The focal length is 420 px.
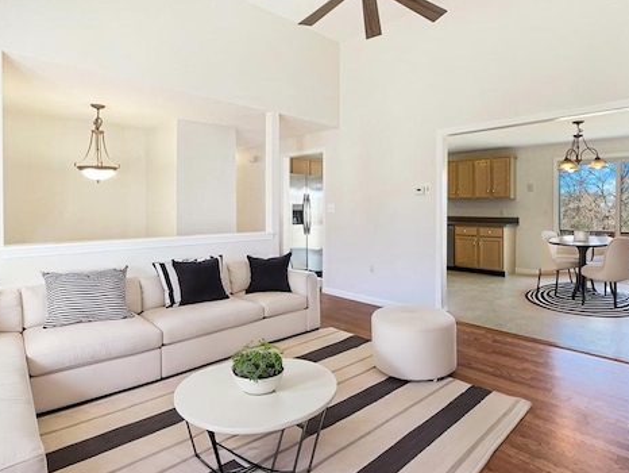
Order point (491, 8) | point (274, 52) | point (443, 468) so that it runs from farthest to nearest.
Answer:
1. point (274, 52)
2. point (491, 8)
3. point (443, 468)

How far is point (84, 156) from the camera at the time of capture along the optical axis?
19.2ft

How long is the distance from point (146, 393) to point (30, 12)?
10.1 feet

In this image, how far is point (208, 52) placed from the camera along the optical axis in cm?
457

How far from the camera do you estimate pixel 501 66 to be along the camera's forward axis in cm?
431

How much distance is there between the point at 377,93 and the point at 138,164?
11.8 ft

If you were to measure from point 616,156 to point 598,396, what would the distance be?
6224mm

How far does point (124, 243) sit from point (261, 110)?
2.23m

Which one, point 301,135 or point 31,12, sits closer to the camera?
point 31,12

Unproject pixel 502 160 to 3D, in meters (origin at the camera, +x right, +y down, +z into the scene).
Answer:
(3.74, -1.49, 8.17)

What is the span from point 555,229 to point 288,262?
6002 mm

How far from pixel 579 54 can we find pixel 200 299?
159 inches

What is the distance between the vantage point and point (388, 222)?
5442 mm

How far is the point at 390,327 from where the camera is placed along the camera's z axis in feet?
9.99

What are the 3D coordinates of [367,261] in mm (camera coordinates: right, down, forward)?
(751, 360, 5719)

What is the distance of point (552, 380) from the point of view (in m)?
3.01

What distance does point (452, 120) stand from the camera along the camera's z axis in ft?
15.5

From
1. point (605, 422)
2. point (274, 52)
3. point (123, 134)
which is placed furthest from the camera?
point (123, 134)

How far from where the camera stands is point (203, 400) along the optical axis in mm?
1982

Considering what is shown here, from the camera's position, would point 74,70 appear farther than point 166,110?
No

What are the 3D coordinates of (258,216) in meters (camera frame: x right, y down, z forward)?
(-1.02, -0.34, 7.83)

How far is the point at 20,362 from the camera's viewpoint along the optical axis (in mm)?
2382
